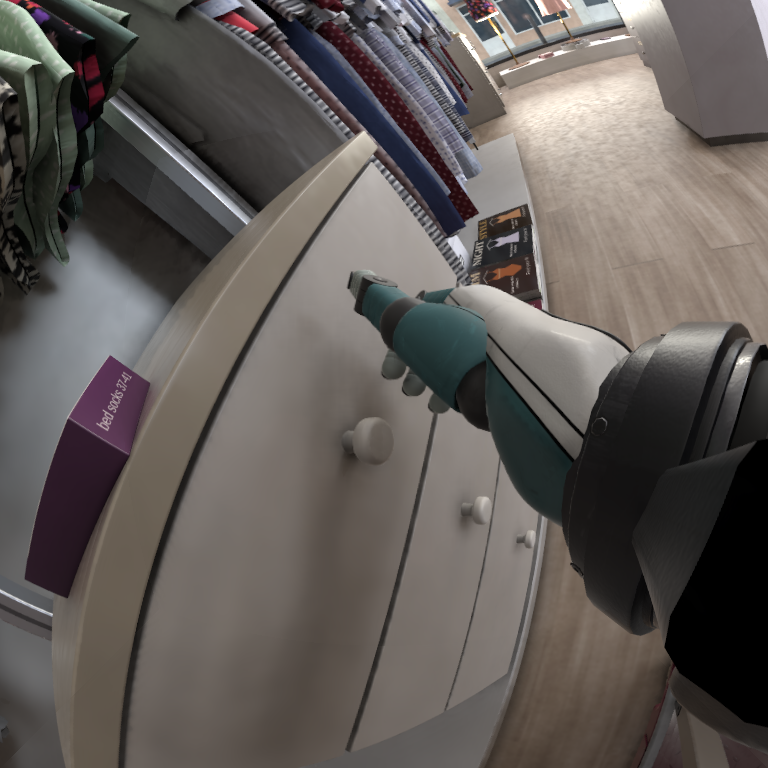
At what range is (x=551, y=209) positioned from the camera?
1.13 metres

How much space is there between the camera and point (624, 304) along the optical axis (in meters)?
0.73

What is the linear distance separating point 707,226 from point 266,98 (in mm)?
1238

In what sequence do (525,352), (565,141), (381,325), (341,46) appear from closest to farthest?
(525,352), (381,325), (341,46), (565,141)

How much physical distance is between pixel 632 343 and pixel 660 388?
86.8 centimetres

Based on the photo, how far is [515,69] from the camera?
252.0 cm

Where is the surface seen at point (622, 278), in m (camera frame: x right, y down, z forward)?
(0.703, -0.311, 0.773)

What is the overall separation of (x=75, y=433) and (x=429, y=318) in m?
0.14

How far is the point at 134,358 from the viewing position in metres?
0.51

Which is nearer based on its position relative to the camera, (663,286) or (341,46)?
(341,46)

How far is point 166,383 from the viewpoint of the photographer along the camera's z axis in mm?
118

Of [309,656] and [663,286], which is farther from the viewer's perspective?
[663,286]

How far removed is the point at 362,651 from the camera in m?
0.18

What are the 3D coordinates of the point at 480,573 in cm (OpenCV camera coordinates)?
(11.1, 21.8, 33.0)

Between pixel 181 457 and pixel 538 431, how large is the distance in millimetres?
130

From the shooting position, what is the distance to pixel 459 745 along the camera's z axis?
0.34 meters

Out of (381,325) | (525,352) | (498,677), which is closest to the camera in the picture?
(525,352)

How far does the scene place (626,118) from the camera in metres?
1.14

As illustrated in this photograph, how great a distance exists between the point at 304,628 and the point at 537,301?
2.887 ft

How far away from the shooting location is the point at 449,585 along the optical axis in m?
0.28

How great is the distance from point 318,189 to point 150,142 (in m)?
0.36

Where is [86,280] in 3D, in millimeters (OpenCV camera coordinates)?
(-565, -197, 433)

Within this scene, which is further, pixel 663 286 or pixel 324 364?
pixel 663 286
